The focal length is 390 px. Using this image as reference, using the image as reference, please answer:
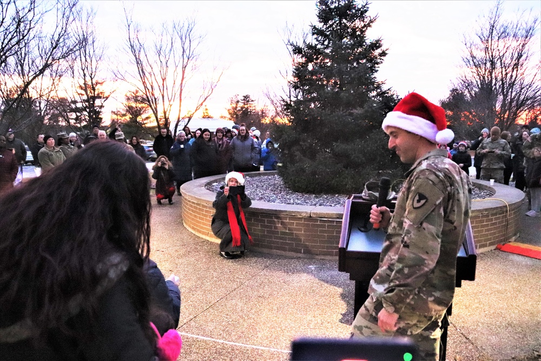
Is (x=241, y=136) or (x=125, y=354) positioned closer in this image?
(x=125, y=354)

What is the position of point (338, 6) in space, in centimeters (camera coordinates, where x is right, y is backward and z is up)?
(136, -770, 346)

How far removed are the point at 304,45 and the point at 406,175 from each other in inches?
257

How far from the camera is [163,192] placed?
29.4ft

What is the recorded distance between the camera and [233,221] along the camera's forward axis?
524 centimetres

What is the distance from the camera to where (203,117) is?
36.4 meters

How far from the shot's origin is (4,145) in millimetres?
7148

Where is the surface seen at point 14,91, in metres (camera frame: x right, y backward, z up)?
(-6.43, -9.70, 2.24)

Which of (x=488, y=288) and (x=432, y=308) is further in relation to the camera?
(x=488, y=288)

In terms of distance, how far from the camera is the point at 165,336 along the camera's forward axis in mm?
1469

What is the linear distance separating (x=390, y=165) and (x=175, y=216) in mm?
4313

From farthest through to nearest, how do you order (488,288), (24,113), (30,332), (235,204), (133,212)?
(24,113) → (235,204) → (488,288) → (133,212) → (30,332)

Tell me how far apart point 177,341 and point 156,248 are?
181 inches

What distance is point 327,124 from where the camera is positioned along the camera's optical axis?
23.7 ft

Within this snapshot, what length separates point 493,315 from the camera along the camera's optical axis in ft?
12.1

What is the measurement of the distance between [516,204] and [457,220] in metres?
5.15

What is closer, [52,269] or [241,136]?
[52,269]

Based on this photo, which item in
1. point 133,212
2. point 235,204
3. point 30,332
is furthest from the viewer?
point 235,204

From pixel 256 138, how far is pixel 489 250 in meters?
8.23

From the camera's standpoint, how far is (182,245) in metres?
5.92

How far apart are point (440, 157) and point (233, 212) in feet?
12.3

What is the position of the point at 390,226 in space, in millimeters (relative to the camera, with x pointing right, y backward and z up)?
(612, -1973, -235)

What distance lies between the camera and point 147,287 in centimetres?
121
